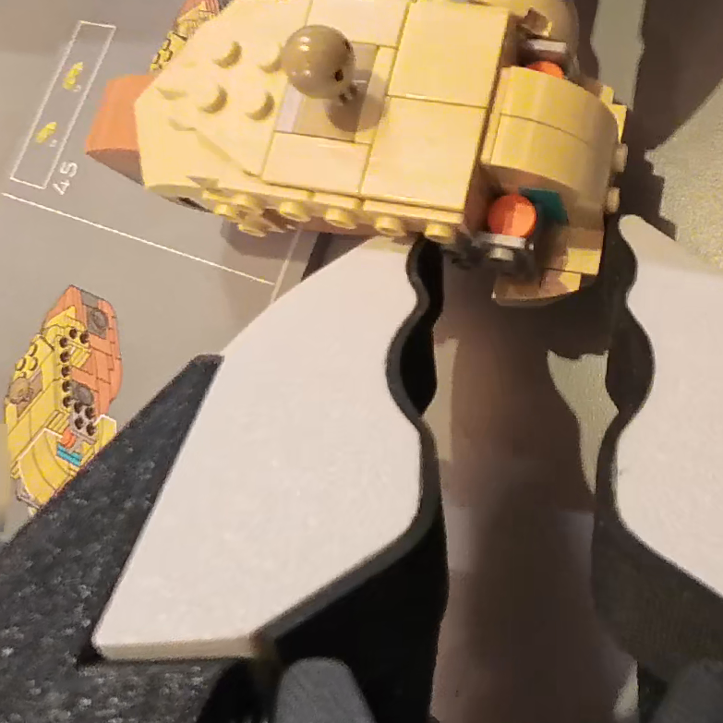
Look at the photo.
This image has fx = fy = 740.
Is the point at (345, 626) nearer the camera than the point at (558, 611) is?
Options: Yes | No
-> Yes
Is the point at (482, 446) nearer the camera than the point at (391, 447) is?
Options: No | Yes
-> No
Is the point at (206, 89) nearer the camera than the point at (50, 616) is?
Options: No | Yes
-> No
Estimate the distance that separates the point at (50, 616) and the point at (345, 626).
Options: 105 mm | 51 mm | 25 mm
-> 25 mm
